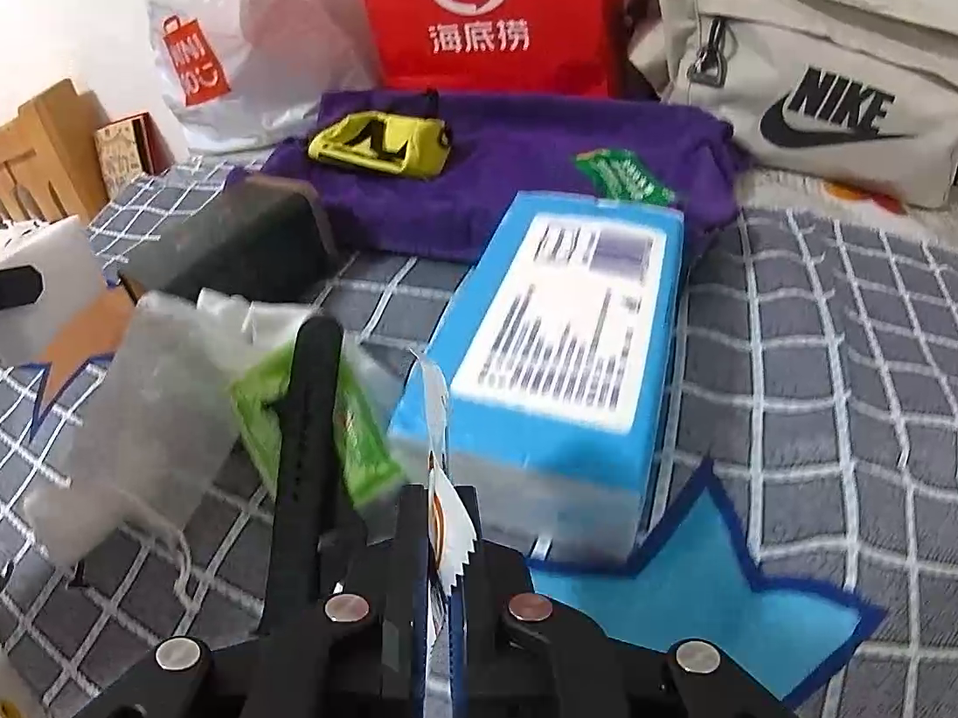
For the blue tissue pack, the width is 0.088 metres.
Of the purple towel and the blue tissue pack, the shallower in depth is the blue tissue pack.
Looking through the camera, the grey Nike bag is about 0.288 metres away.
